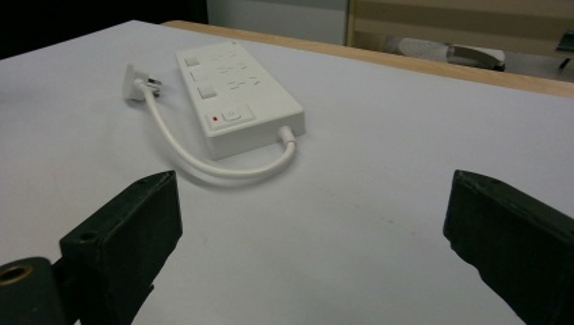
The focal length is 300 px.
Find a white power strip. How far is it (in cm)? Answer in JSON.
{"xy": [244, 104], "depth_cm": 26.2}
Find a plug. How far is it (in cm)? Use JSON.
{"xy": [136, 73], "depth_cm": 31.0}
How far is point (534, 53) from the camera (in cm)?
111.0
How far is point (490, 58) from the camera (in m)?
1.662
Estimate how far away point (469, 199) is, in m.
0.082
